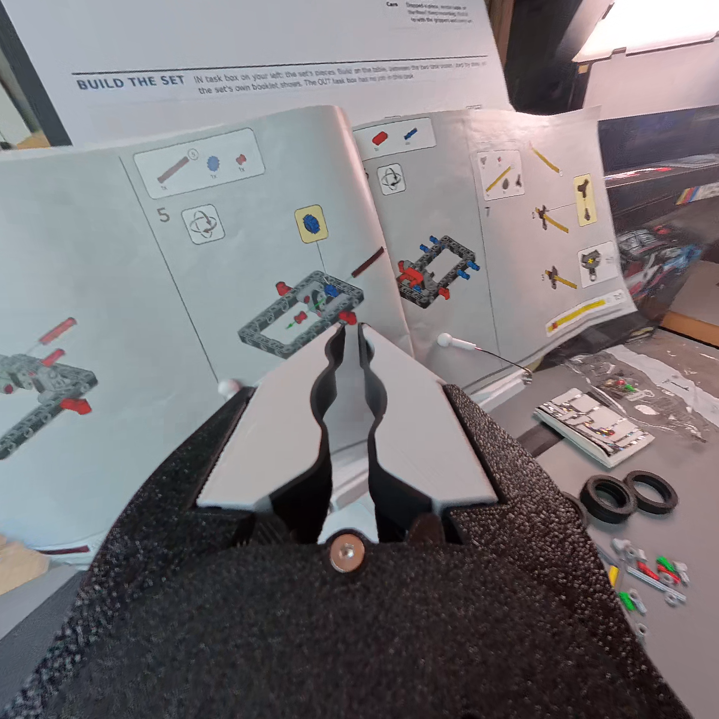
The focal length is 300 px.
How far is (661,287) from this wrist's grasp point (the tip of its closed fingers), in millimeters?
538

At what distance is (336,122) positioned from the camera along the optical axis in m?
0.153

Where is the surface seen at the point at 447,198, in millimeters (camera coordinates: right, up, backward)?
(59, 107, -201)

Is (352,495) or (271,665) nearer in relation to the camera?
(271,665)

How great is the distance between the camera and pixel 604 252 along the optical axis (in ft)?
0.932

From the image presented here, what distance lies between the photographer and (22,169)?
12.5cm

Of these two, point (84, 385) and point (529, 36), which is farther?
point (529, 36)

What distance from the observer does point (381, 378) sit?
3.94 inches

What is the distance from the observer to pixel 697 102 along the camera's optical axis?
1.143ft

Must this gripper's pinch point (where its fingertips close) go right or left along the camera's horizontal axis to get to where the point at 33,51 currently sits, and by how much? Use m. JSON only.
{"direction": "left", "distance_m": 0.135}

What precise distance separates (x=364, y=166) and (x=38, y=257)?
0.165m

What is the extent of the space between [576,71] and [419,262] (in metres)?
0.403

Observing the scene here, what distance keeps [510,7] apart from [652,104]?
12.256 feet

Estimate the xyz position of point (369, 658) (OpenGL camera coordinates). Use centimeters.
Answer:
(0.1, -4.0, -4.1)

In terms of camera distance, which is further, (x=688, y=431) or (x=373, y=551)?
(x=688, y=431)

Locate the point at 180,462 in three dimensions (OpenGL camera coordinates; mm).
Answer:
(-42, -24, -71)

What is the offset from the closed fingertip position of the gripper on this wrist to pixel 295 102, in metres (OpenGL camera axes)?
(-0.036, 0.129, -0.016)

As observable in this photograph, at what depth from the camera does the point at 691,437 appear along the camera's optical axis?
0.369 m

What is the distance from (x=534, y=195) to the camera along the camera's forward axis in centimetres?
23.8

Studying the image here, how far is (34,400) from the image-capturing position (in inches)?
5.42

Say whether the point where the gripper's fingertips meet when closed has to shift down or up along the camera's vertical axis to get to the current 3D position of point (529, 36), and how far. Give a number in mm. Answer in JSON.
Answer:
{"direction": "up", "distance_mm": 313}

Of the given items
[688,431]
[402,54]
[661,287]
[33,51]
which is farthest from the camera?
[661,287]

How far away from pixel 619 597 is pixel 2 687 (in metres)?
0.505

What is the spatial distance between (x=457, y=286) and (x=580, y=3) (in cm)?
27.6

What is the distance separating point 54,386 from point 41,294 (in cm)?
4.2

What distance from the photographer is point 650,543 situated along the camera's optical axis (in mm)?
289

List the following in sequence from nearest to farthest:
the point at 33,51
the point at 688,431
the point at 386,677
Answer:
the point at 386,677
the point at 33,51
the point at 688,431
